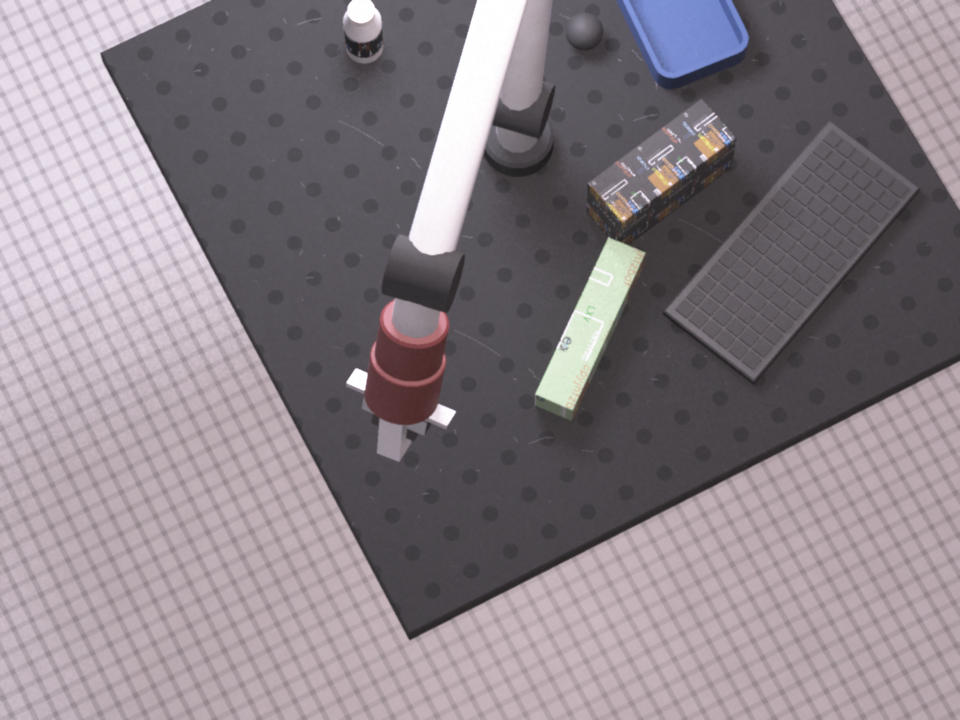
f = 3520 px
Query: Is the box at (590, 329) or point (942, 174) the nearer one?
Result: box at (590, 329)
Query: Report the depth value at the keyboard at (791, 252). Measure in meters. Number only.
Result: 3.95
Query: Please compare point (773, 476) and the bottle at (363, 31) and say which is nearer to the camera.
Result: bottle at (363, 31)
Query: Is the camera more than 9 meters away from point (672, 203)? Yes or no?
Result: No
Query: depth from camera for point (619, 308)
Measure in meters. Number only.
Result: 3.91
